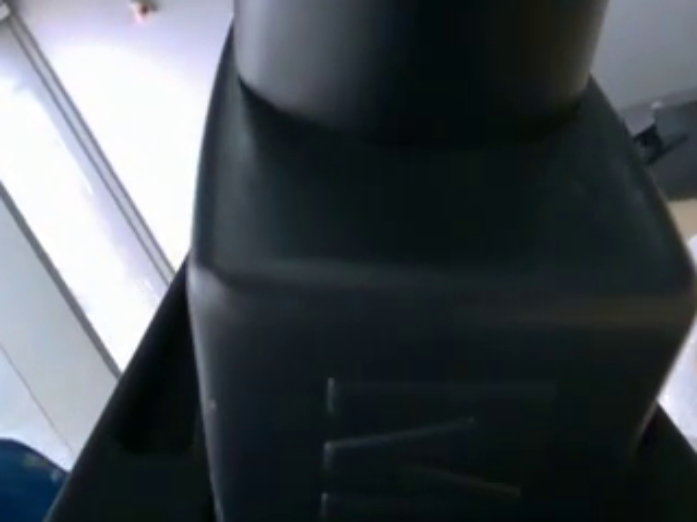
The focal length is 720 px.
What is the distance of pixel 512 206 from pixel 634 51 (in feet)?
3.46

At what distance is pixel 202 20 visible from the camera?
345.4 centimetres

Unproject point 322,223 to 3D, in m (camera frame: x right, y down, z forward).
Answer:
(-0.002, -0.003, 0.055)

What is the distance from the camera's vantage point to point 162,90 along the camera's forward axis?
3518 mm

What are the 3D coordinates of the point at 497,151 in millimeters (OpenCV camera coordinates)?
(13, -9, 62)

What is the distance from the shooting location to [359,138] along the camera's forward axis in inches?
2.45

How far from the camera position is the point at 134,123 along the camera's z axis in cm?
355.0

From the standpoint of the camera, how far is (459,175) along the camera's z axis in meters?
0.06

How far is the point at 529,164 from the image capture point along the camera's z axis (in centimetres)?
6.2

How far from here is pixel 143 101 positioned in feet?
11.58

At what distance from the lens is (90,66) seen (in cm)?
347.8

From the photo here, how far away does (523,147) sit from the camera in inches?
2.49

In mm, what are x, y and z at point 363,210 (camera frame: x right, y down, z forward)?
(1, -4, 56)
